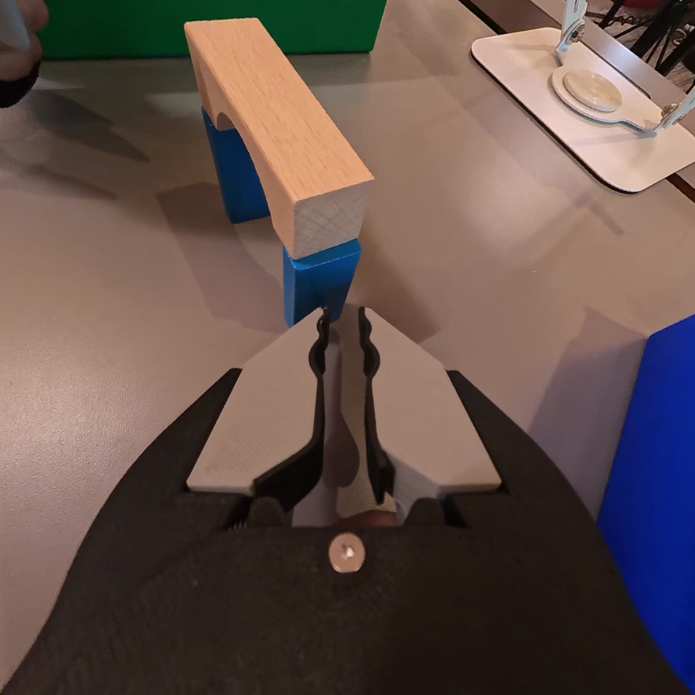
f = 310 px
The point at (409, 502) has a depth from the camera of 7 centimeters.
Comparing the point at (407, 289) with the point at (387, 92), the nearer to the camera is the point at (407, 289).
As far as I can tell, the point at (442, 102) is 27 centimeters from the camera.
Relative to the camera, the point at (260, 264) sits at a depth of 18 centimeters.
Given the point at (586, 140) and the point at (97, 361), the farther one from the lens is the point at (586, 140).
A string stretched from the point at (442, 102) to the point at (409, 502) would measure 33 centimeters.
Going straight from the point at (407, 289) to the point at (260, 264) covers 9 centimeters.
